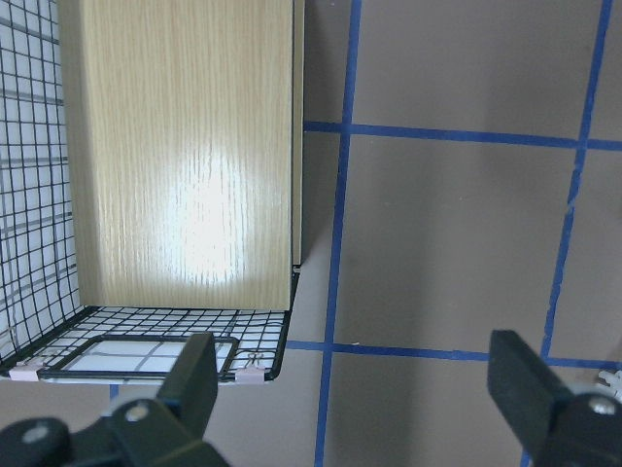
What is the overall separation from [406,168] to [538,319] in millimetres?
220

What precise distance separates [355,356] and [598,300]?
0.880 ft

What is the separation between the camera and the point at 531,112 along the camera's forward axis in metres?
0.451

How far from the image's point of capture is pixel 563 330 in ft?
1.621

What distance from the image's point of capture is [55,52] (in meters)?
0.424

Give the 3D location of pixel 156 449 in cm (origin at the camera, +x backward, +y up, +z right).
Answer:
(-8.2, -4.0, -2.9)

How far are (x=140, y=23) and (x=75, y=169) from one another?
0.140 meters

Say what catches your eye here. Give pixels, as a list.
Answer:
- wire box (35, 244)

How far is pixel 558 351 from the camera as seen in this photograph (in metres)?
0.499

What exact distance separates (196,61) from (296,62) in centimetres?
8.5

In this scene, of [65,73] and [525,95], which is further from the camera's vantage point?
[525,95]

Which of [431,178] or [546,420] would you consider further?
[431,178]

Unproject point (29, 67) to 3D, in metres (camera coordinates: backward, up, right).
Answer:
(-0.400, 0.145, -0.256)

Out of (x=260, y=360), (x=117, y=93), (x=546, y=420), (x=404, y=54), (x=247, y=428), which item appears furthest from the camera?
(x=247, y=428)

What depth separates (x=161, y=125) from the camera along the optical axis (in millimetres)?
396

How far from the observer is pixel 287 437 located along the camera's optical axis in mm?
523

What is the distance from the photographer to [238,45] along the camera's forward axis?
15.15 inches

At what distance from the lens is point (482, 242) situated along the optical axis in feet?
1.565
